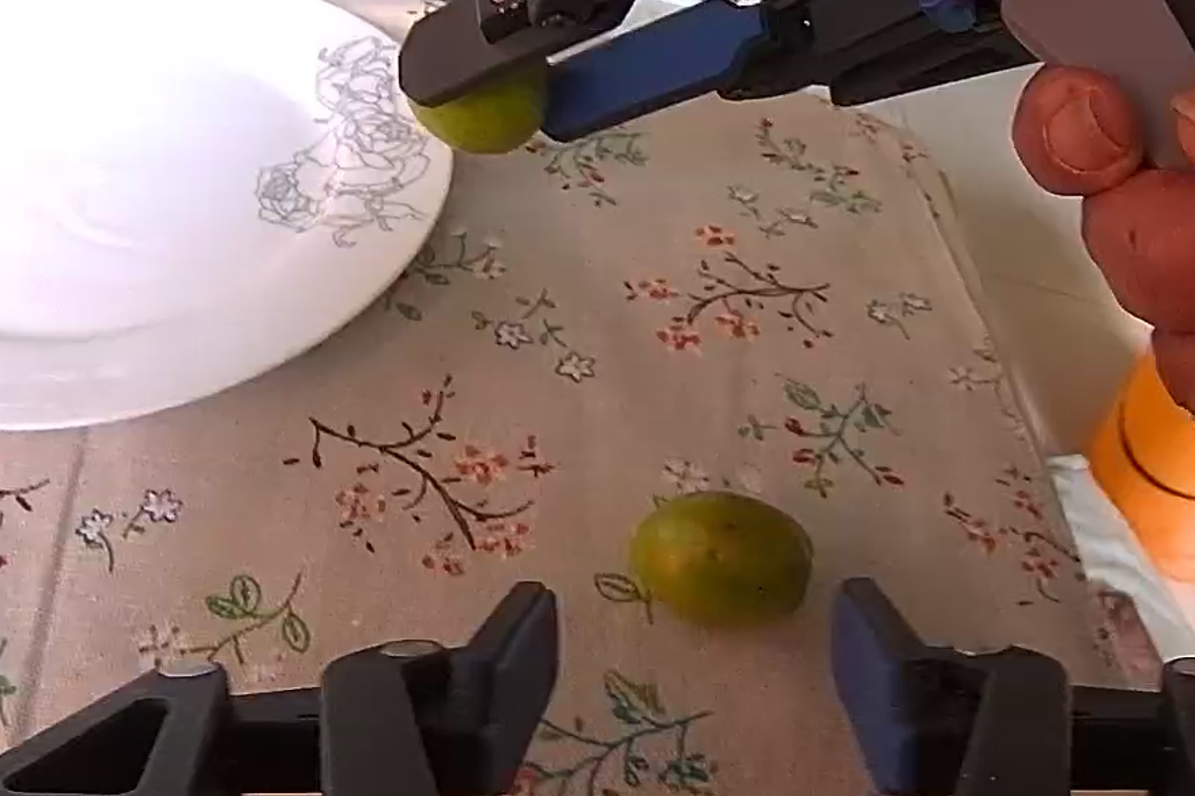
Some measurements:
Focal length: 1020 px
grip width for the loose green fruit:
4 centimeters
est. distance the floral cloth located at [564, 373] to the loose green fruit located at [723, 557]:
7 centimeters
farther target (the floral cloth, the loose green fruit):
the floral cloth
